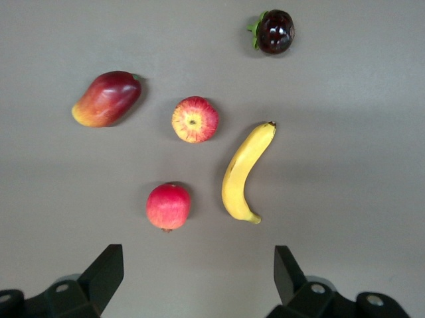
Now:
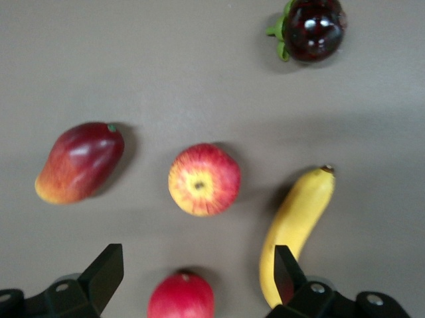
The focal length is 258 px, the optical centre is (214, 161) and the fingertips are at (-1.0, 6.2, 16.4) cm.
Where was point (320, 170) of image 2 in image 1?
[268, 124]
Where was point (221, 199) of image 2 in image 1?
[205, 132]
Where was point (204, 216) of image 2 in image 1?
[193, 142]
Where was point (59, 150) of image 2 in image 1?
[97, 88]
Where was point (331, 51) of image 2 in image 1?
[284, 49]
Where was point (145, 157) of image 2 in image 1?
[153, 101]
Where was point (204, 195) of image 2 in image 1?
[195, 128]
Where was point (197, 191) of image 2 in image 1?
[191, 125]
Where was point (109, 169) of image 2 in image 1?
[129, 106]
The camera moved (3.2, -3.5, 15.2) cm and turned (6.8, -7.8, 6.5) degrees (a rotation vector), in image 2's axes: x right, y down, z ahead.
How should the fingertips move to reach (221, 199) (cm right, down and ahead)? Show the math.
Match in image 1: (205, 132)
Lens distortion: small
Corrected for the turn = (205, 132) rotated by (-6.8, 7.8, -6.5) degrees = (239, 162)
Shift in y = 162 - 199 = -37 px
Pixels from centre = 162 - 161 = 1 px
Depth = (focal length * move down - pixels from centre * move ahead) / shift = (258 * (-3.5) - 1 * 15.2) / (-37) = (-903 - 15.2) / (-37) = -918.2 / (-37) = 24.8 cm
Right of the camera = (x - centre x) * depth / focal length = (221 - 214) * 24.8 / 258 = 0.7 cm
Down from the camera = (y - centre y) * depth / focal length = (199 - 161) * 24.8 / 258 = 3.7 cm
Offset = (right, down, depth) - fingertips = (0.7, 3.7, 24.8) - (-1.0, 6.2, 16.4) = (1.7, -2.5, 8.4) cm
Between the fingers? no
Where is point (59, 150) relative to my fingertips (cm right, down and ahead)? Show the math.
Match in image 1: (97, 88)
Lens distortion: small
Corrected for the turn = (97, 88) rotated by (-6.8, 7.8, -6.5) degrees = (134, 134)
Shift in x = 134 - 59 = 75 px
Pixels from centre = 134 - 214 = -80 px
Depth = (focal length * move right - pixels from centre * move ahead) / shift = (258 * 3.2 - (-80) * 15.2) / 75 = (825.6 - (-1216)) / 75 = 2041.6 / 75 = 27.2 cm
Right of the camera ~ -16.5 cm
Down from the camera ~ -1.2 cm
Offset = (right, down, depth) - fingertips = (-16.5, -1.2, 27.2) - (-1.0, 6.2, 16.4) = (-15.5, -7.4, 10.8) cm
Between the fingers? no
